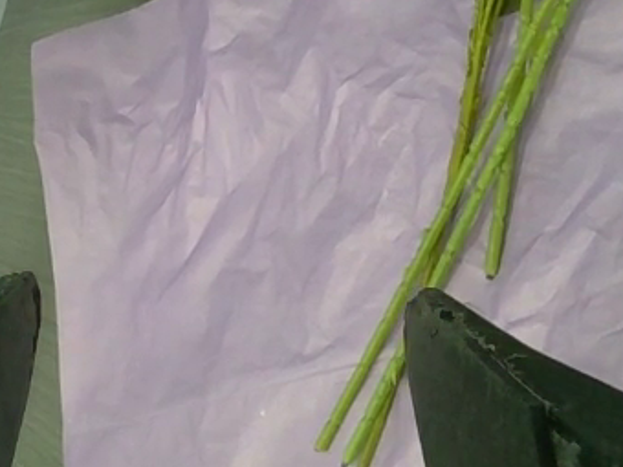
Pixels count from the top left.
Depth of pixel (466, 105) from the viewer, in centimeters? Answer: 32.6 centimeters
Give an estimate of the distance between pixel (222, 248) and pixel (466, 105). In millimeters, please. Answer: 160 millimeters
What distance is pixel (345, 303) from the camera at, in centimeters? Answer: 35.8 centimeters
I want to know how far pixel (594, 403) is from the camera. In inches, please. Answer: 3.6 inches
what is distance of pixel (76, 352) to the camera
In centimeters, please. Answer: 49.2 centimeters
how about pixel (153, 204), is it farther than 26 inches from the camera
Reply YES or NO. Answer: NO
